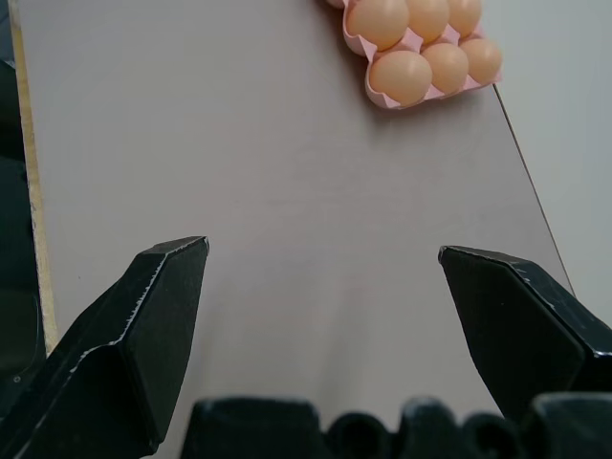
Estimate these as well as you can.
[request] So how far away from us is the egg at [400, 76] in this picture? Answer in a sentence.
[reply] Its depth is about 0.265 m.
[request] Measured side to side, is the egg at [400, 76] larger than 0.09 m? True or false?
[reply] false
